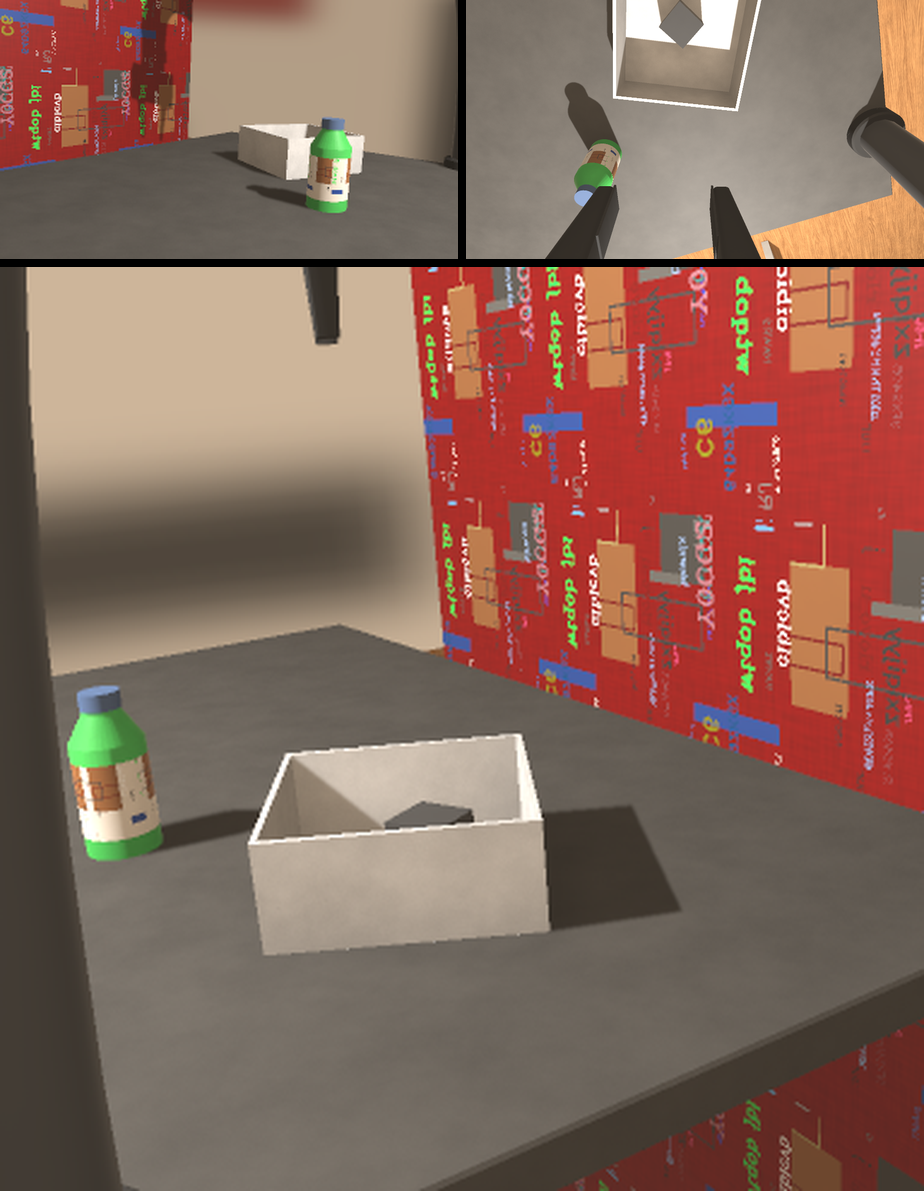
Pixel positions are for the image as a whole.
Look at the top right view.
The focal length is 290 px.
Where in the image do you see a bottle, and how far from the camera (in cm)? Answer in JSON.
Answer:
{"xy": [597, 170], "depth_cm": 42.3}

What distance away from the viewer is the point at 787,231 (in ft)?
6.32

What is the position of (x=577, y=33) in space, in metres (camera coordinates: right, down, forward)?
(-0.170, -0.139, 0.417)

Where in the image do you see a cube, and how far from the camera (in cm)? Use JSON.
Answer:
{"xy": [681, 24], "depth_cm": 37.3}

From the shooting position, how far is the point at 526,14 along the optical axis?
40.3 centimetres

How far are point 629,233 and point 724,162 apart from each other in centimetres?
25.9

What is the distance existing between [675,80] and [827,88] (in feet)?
0.81

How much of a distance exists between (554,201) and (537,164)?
87mm

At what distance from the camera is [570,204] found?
1.842ft

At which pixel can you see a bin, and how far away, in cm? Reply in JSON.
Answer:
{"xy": [690, 67], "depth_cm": 44.2}

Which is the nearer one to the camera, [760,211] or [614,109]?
[614,109]

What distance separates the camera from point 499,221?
22.66 inches

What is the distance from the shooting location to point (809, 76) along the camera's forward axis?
0.46 meters

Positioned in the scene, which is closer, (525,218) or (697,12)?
(697,12)

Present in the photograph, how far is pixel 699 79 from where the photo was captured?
0.45 metres

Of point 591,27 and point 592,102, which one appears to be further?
point 592,102

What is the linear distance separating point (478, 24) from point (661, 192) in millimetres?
393

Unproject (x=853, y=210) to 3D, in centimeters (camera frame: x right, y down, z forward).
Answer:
(102.2, 52.1, 185.6)

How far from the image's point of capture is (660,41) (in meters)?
0.42

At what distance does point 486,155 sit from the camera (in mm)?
506
